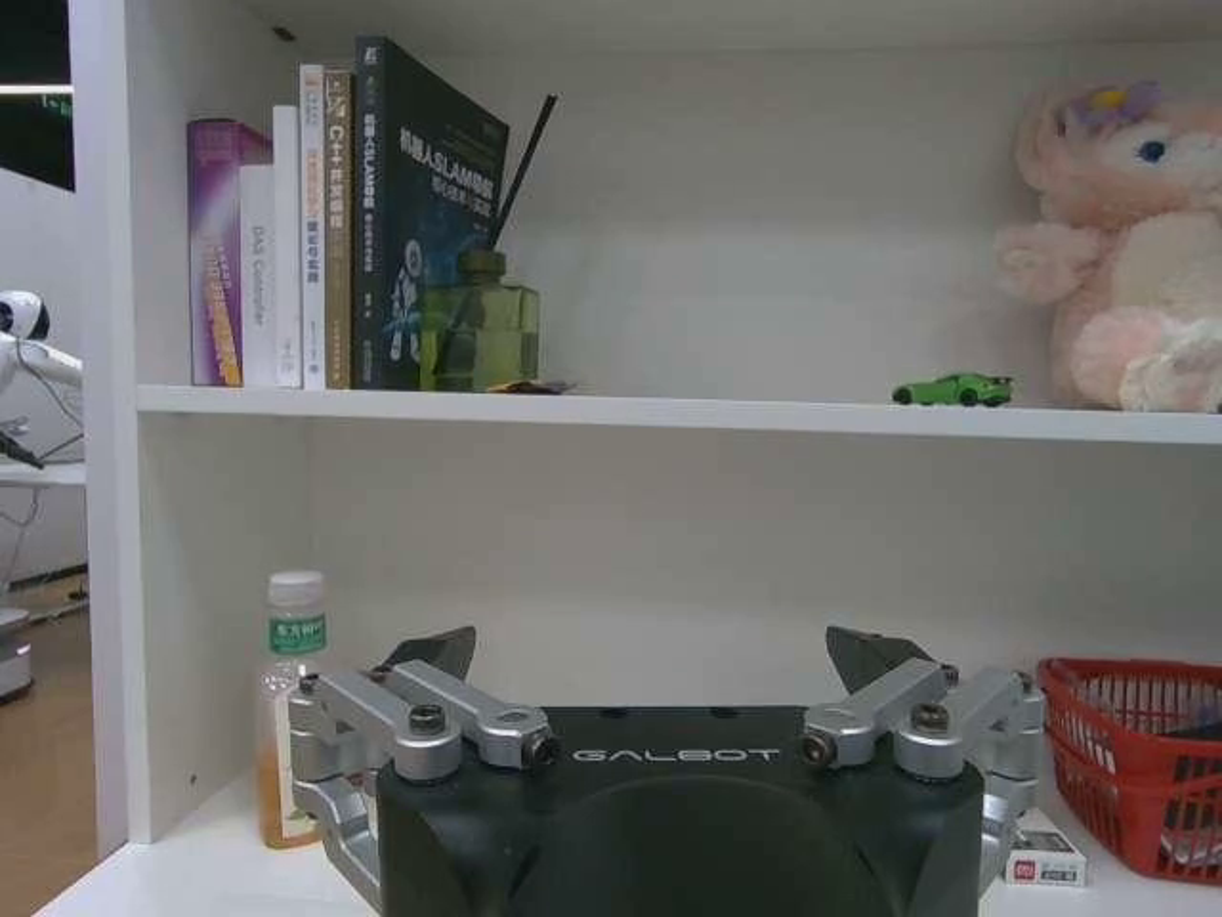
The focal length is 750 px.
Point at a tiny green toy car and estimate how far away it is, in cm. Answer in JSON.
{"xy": [965, 390], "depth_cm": 52.3}
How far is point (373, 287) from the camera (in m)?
0.558
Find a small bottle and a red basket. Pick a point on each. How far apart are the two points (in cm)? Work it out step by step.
Small bottle: pixel (294, 591), depth ≈ 55.9 cm
Red basket: pixel (1142, 784), depth ≈ 54.3 cm
Offset across the image ≈ 63.8 cm
Depth offset = 55.9 − 54.3 = 1.6 cm
Total distance = √(offset across the image² + depth offset²) = √(63.8² + 1.6²) = 63.8 cm
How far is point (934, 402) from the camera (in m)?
0.538
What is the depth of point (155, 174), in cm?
54.0
